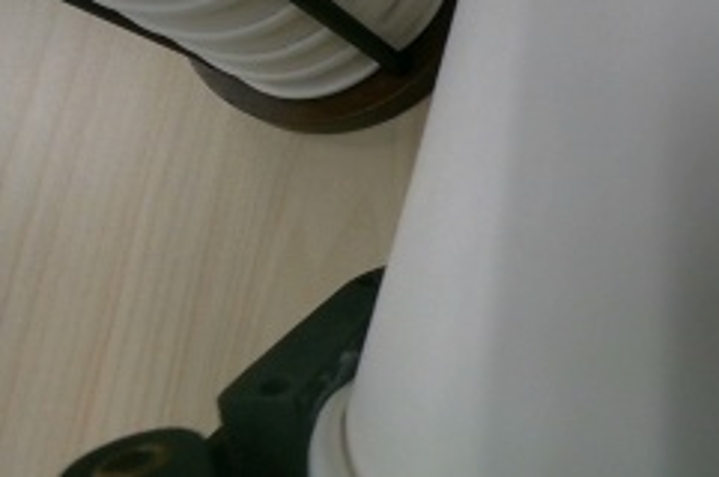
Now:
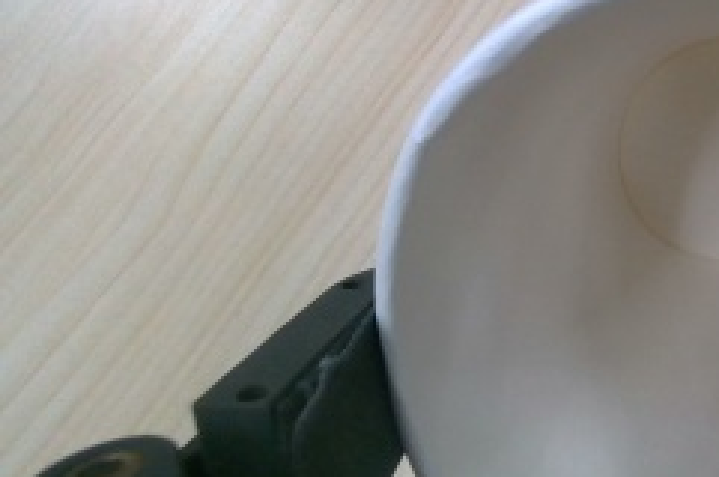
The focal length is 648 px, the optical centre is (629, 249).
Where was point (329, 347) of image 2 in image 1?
on the gripper
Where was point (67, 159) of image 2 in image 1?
out of view
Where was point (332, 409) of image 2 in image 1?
on the gripper
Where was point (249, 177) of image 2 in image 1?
out of view
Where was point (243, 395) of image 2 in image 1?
on the gripper
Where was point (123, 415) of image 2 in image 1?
out of view
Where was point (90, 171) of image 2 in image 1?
out of view
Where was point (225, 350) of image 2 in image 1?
out of view
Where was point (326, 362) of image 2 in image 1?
on the gripper
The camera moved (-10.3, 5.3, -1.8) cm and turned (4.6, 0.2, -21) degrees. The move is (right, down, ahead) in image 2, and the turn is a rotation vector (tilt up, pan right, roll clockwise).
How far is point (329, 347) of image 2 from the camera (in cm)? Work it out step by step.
Match in image 1: it moves with the camera, so can't triangulate
Estimated depth ~ 6.8 cm
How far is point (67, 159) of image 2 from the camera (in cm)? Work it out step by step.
Match in image 1: out of view, so can't triangulate
Estimated depth ~ 21.5 cm
